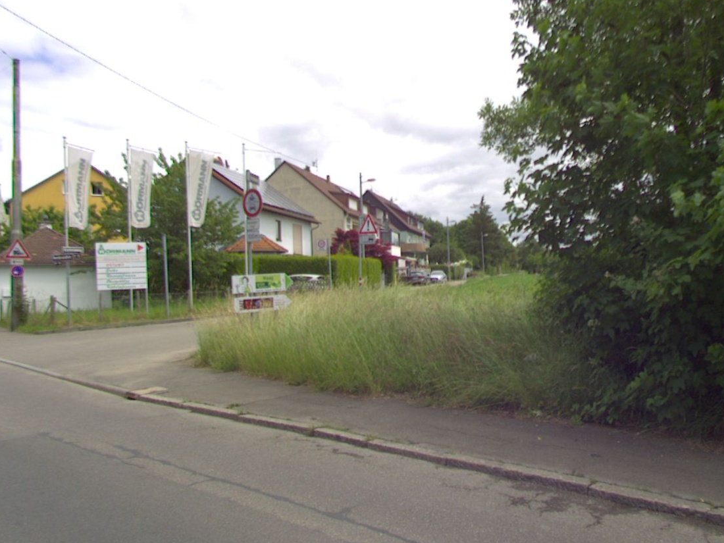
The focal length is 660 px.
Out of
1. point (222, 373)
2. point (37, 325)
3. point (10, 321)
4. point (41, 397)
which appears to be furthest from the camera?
point (10, 321)

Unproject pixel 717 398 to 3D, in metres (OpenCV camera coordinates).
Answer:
(3.56, 1.24, 6.27)

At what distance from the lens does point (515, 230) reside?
6.98m

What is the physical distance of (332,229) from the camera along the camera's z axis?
58.8 m

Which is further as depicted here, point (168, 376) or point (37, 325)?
point (37, 325)

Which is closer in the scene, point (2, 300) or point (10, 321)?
point (10, 321)

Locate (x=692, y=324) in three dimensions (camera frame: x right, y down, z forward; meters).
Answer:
(2.95, 0.46, 5.62)

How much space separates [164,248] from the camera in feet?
102

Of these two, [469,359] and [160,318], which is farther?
[160,318]

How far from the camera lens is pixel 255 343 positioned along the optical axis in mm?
11211

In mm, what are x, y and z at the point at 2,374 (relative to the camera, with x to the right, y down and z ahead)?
(-6929, 1959, 13408)

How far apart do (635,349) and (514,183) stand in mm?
2098

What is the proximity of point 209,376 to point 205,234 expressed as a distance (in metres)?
22.7

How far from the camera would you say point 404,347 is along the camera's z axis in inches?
367

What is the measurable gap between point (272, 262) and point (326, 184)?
99.2 ft

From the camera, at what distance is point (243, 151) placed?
96.2ft

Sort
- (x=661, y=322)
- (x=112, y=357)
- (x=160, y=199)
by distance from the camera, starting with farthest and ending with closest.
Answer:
(x=160, y=199)
(x=112, y=357)
(x=661, y=322)

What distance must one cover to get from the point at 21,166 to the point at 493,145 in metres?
22.8

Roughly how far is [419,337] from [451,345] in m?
0.48

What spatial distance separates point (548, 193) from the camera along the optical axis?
6.59 meters

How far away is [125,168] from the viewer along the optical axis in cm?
3116

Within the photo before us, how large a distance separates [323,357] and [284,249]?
127ft

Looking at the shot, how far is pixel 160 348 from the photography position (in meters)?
17.2
